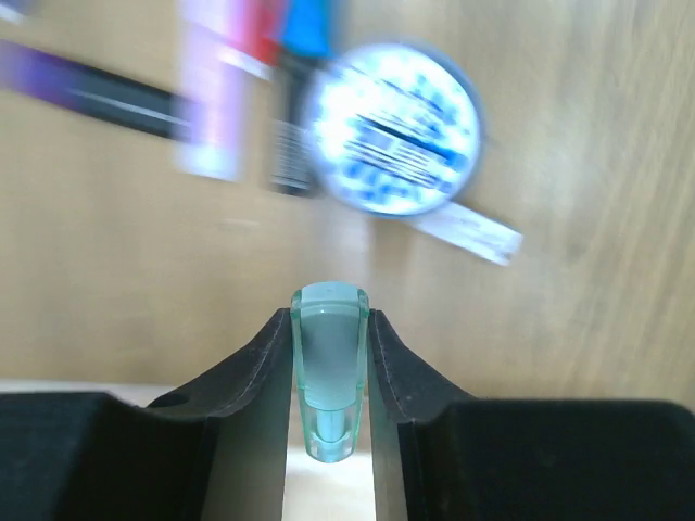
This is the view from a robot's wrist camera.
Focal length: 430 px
Work out how far point (611, 27) is from the camera's viewpoint.
[1] 42.2 cm
[2] 200.7 cm
[3] 19.4 cm
[4] 92.0 cm
[3]
depth of point (470, 38)
[1] 131.6 cm
[2] 70.8 cm
[3] 20.5 cm
[4] 38.1 cm
[3]
Need depth of point (523, 275) from the camera.
[1] 47.9 cm
[2] 12.5 cm
[3] 24.4 cm
[3]
Now find how far point (523, 275) is from point (230, 143).
[1] 30.3 cm
[2] 18.2 cm
[2]
In this picture, how far from the camera is point (542, 386)?
[1] 2.9 cm
[2] 12.8 cm
[3] 27.0 cm
[4] 6.1 cm
[3]
How far into the scene is point (116, 148), counting from the camera?
[1] 7.8 cm
[2] 14.2 cm
[3] 4.3 cm
[4] 25.9 cm
[4]
